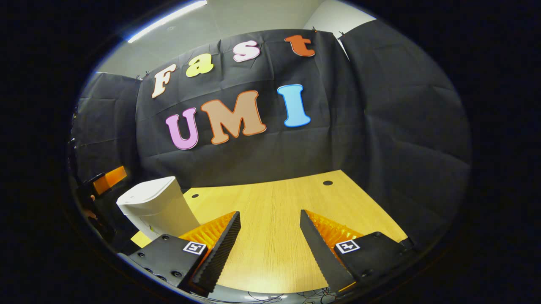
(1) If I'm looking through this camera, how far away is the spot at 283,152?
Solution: 32.0 inches.
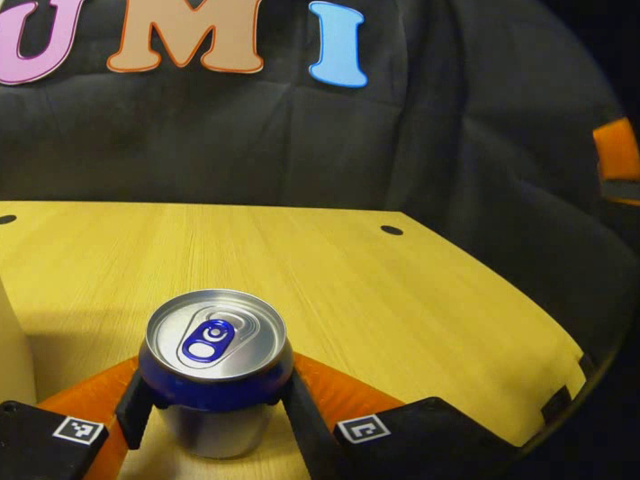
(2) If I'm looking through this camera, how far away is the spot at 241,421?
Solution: 3.6 inches.
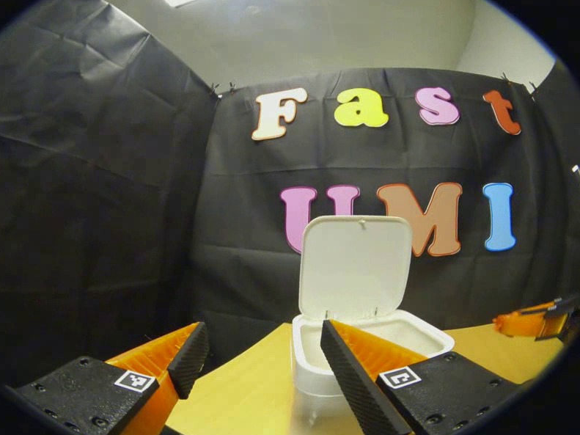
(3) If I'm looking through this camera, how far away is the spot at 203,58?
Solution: 60.4 inches.
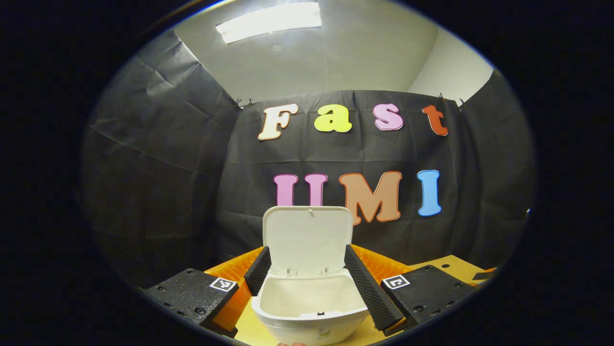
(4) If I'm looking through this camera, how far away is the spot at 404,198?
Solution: 25.7 inches.
